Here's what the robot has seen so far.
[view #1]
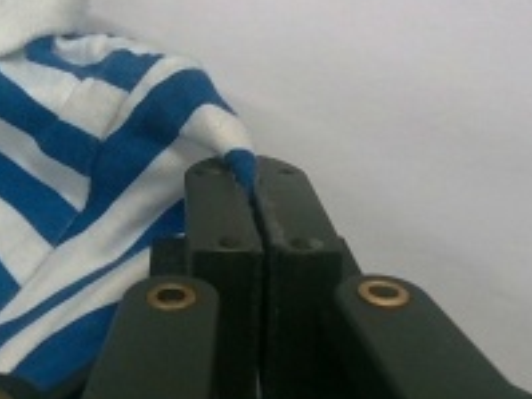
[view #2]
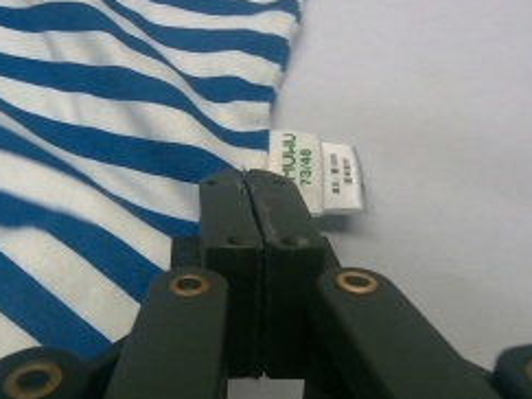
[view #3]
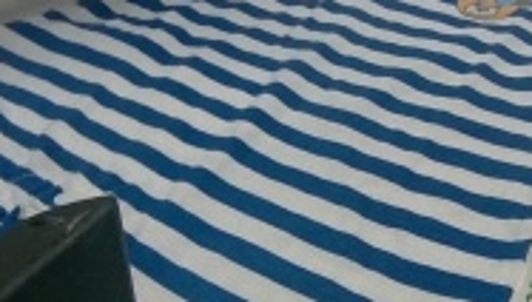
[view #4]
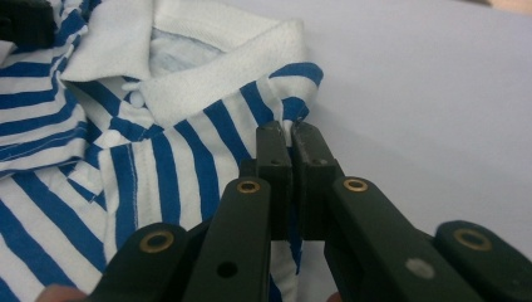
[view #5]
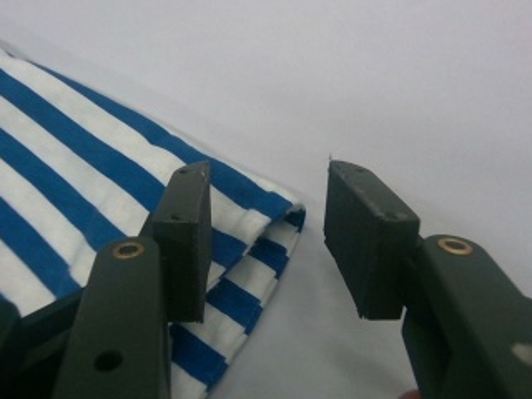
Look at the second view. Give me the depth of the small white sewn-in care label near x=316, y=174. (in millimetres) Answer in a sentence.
The small white sewn-in care label near x=316, y=174 sits 123 mm from the camera.
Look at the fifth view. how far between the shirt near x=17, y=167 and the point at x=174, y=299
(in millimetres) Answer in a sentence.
The straight-line distance between the shirt near x=17, y=167 and the point at x=174, y=299 is 96 mm.
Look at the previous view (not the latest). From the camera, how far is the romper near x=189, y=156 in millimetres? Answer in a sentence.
Relative to the camera, the romper near x=189, y=156 sits at a depth of 115 mm.
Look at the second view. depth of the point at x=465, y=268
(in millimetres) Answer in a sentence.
The depth of the point at x=465, y=268 is 115 mm.
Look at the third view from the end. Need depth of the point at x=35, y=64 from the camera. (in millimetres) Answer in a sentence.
The estimated depth of the point at x=35, y=64 from the camera is 327 mm.
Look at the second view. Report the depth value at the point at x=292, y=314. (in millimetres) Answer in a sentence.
Measured from the camera, the point at x=292, y=314 is 80 mm away.
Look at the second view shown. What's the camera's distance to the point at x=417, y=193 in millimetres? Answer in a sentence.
The distance between the lens and the point at x=417, y=193 is 126 mm.
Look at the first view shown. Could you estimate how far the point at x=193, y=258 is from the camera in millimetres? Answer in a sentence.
The point at x=193, y=258 sits 78 mm from the camera.
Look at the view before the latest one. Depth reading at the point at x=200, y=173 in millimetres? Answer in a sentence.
Measured from the camera, the point at x=200, y=173 is 110 mm away.
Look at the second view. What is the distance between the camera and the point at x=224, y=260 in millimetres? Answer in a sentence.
The camera's distance to the point at x=224, y=260 comes out to 79 mm.
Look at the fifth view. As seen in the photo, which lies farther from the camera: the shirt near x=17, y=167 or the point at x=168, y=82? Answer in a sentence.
Of the shirt near x=17, y=167 and the point at x=168, y=82, the more remote from the camera is the point at x=168, y=82.
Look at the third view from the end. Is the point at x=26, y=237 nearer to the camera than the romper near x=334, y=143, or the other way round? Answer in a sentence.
Comparing the romper near x=334, y=143 and the point at x=26, y=237, the smaller distance from the camera belongs to the point at x=26, y=237.
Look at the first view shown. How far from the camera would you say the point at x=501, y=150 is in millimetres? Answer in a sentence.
The photo places the point at x=501, y=150 at a depth of 153 mm.
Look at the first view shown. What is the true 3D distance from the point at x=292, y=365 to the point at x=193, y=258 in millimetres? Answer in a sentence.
The distance separating the point at x=292, y=365 and the point at x=193, y=258 is roughly 20 mm.
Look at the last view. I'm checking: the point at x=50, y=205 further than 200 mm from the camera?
No.
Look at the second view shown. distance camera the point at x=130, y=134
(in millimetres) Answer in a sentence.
The distance between the lens and the point at x=130, y=134 is 134 mm.
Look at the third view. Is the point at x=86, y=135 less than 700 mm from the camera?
Yes.
